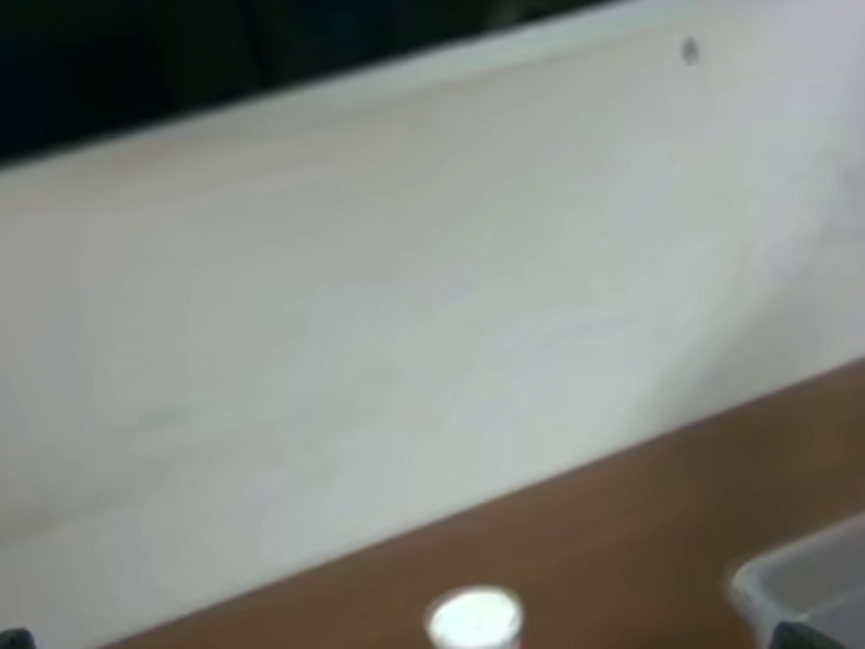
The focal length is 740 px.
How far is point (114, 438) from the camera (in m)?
0.594
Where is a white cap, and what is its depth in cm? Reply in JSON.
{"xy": [476, 618], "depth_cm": 27.7}
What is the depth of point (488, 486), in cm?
68.8
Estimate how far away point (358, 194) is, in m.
0.605
